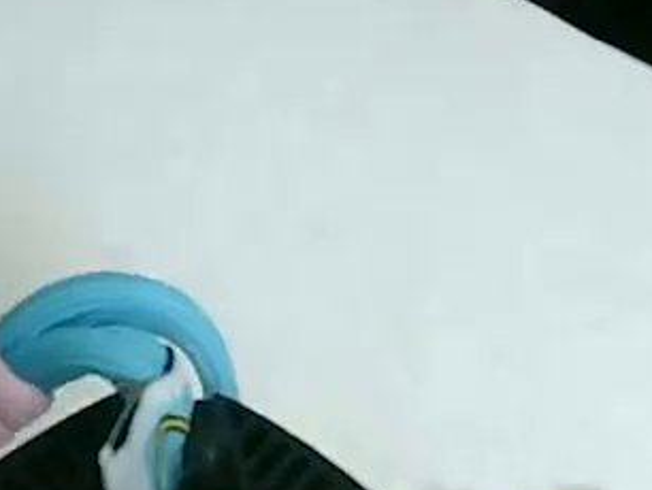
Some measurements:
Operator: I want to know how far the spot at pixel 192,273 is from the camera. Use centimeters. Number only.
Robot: 38.8
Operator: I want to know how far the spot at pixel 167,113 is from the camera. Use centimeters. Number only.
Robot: 43.6
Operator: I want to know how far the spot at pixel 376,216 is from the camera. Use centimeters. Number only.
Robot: 42.1
